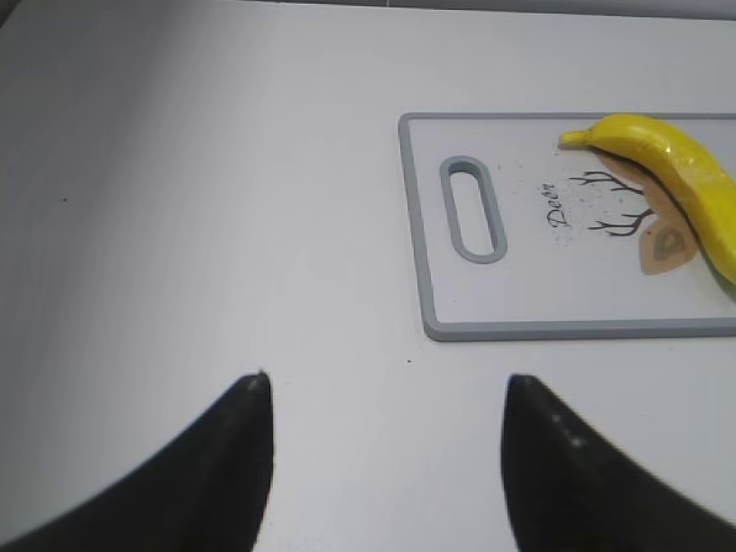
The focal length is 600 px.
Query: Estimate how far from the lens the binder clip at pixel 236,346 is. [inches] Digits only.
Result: No binder clip visible
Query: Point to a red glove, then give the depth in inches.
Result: Not visible
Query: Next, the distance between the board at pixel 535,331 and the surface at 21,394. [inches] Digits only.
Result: 12.4
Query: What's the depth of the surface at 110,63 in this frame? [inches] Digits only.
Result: 22.1
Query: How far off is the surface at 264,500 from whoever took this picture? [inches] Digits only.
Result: 4.5
